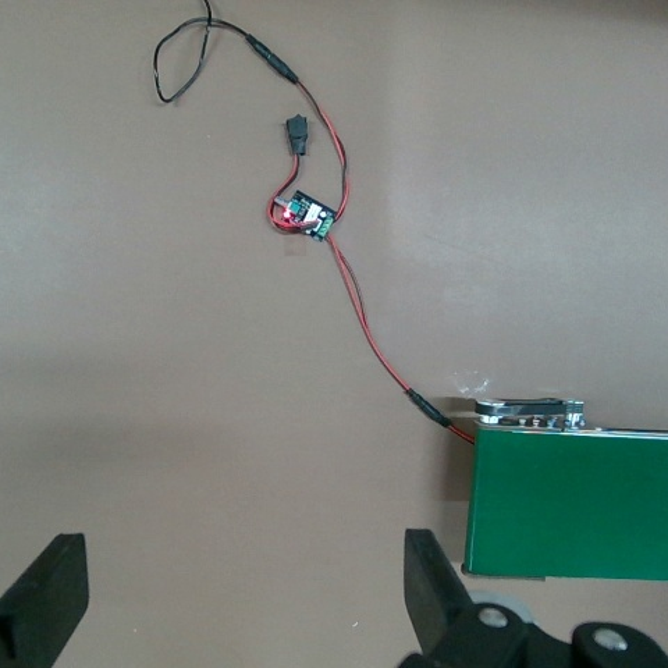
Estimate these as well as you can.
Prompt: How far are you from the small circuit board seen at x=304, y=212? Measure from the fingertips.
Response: 0.442m

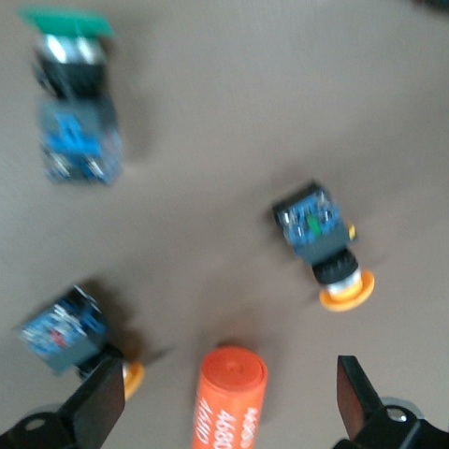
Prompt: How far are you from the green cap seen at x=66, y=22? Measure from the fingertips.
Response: 0.173m

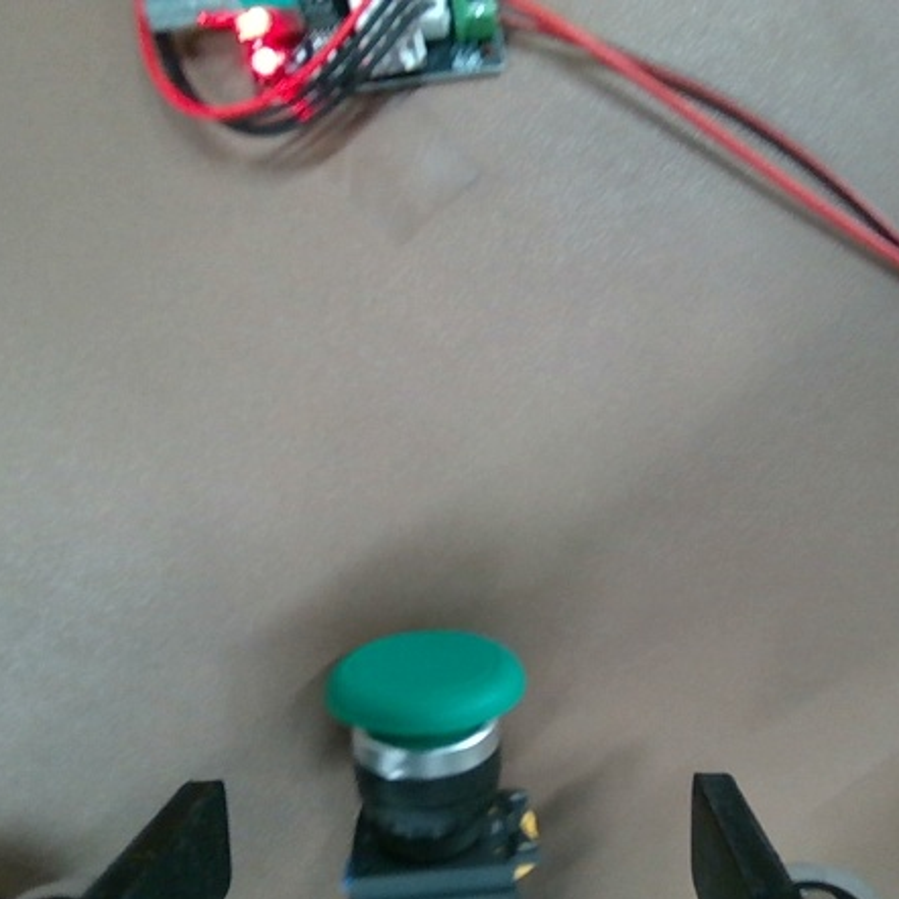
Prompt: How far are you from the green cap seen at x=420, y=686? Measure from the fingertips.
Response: 0.032m

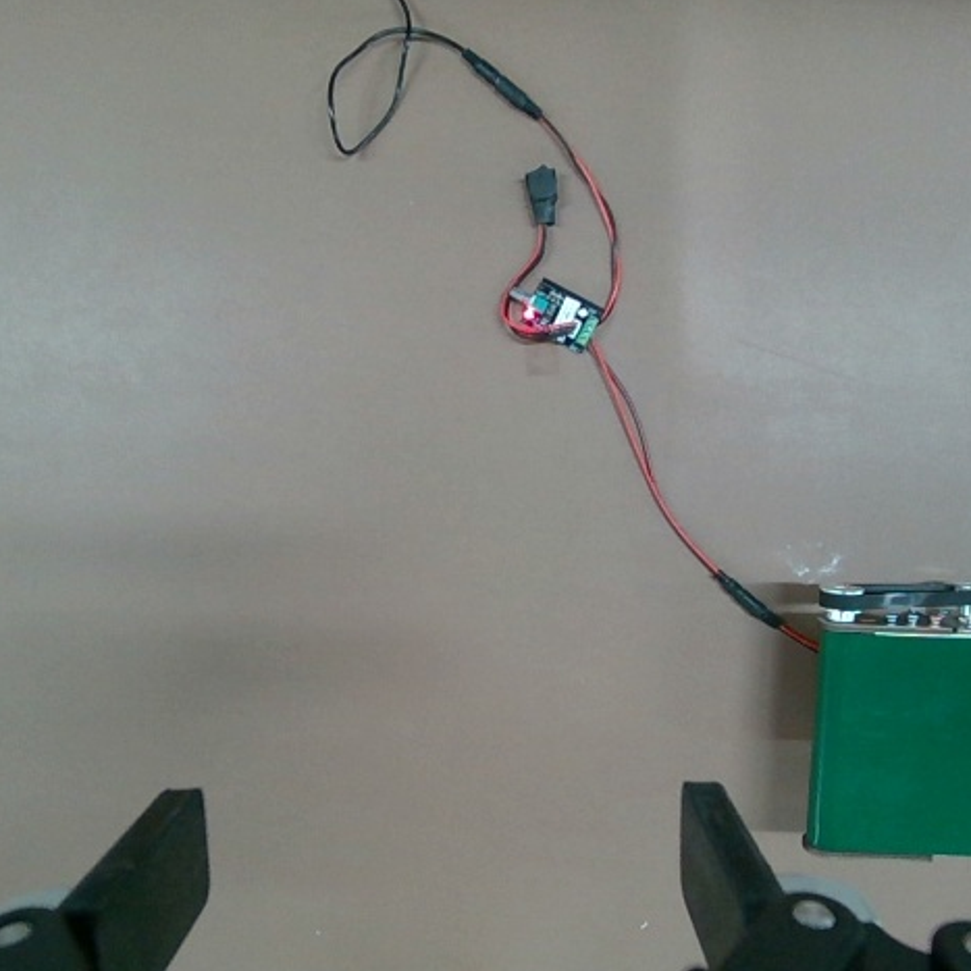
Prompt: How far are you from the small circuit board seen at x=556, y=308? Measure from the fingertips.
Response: 0.445m

